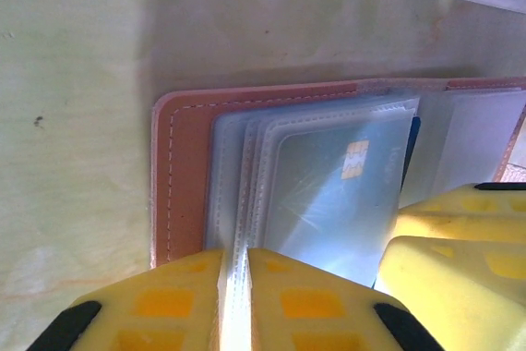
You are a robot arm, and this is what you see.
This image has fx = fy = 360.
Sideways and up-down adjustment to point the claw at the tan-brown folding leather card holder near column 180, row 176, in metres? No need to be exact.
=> Left by 0.01 m / up by 0.02 m.
